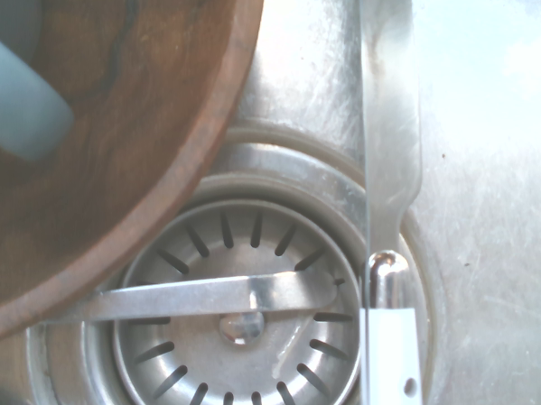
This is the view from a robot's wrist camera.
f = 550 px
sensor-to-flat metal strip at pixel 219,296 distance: 152mm
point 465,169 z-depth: 168mm
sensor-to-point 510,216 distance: 168mm
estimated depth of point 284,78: 169mm
